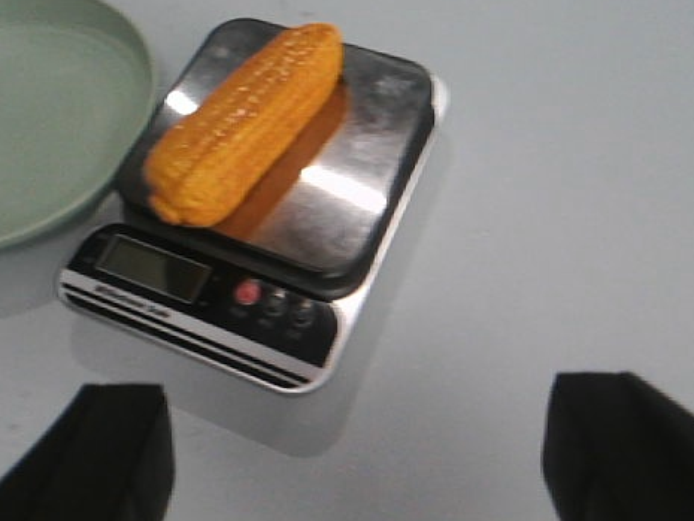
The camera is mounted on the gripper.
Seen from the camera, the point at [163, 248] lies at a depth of 14 in.
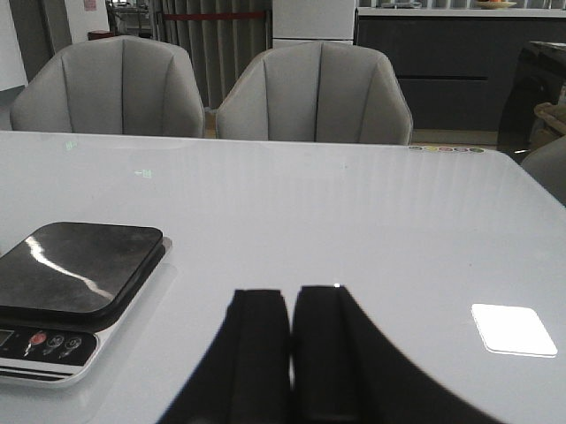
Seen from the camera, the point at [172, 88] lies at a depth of 43 in.
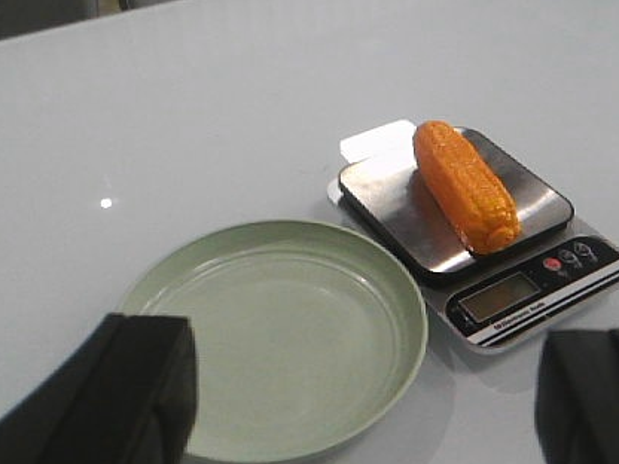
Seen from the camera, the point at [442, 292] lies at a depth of 19 in.
